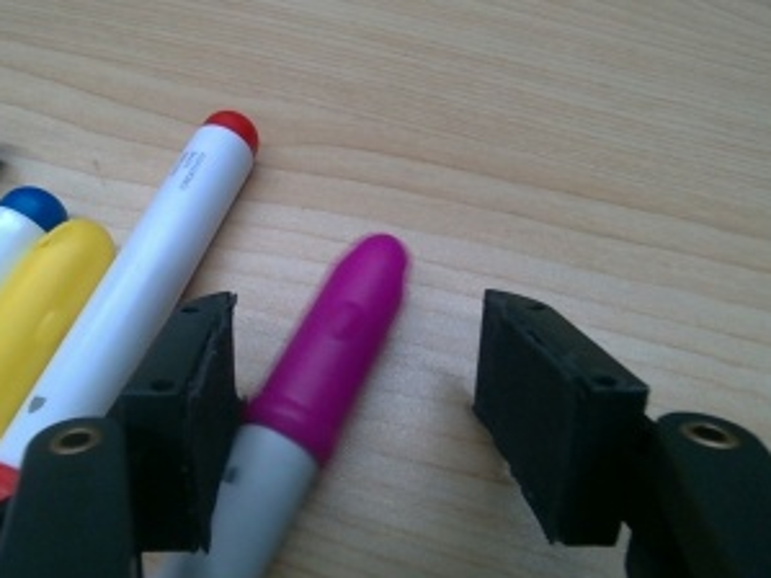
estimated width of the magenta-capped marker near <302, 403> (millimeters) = 15
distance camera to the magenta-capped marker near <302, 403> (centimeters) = 9
